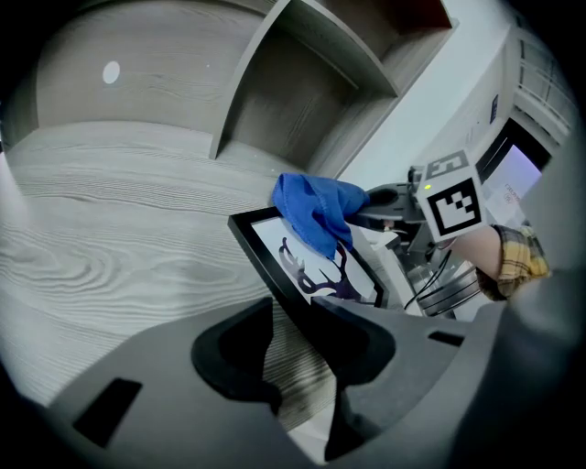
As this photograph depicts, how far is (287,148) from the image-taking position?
13.37 inches

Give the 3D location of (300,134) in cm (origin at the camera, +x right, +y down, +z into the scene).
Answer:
(2.1, -25.9, 31.7)

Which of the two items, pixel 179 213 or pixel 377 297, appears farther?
pixel 377 297

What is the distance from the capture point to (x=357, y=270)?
0.186m

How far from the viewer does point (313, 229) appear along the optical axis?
0.529 feet

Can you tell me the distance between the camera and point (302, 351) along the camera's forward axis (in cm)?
8.9

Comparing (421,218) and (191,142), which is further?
(191,142)

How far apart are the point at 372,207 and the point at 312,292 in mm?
145

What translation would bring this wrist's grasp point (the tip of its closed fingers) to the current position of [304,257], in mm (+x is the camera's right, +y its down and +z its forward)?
(5, -26, 39)

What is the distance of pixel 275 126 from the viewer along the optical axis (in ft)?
0.939

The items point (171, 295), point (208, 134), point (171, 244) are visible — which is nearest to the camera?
point (171, 295)

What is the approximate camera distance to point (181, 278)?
0.084 meters

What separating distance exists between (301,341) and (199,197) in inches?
7.04

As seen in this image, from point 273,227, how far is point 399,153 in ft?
1.482

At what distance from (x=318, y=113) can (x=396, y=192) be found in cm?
27.9

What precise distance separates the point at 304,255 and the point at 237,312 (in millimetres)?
99

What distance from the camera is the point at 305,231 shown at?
0.520 ft

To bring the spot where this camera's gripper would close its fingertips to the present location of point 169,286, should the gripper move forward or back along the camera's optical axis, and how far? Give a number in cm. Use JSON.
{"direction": "back", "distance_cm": 3.3}

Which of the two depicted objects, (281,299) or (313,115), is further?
(313,115)

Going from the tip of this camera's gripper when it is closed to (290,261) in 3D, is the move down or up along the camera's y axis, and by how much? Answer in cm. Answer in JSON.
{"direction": "up", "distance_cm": 2.5}

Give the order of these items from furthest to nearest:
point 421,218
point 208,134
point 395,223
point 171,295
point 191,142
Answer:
point 208,134, point 191,142, point 395,223, point 421,218, point 171,295

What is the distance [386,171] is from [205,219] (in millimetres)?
477

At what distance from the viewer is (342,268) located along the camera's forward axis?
0.171m

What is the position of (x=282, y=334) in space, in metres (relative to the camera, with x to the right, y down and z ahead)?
(-0.008, 0.078, 0.092)

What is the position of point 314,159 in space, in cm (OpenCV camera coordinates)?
(6.3, -21.3, 37.3)

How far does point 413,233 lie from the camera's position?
15.1 cm

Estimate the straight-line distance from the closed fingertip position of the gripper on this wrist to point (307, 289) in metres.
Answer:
0.014
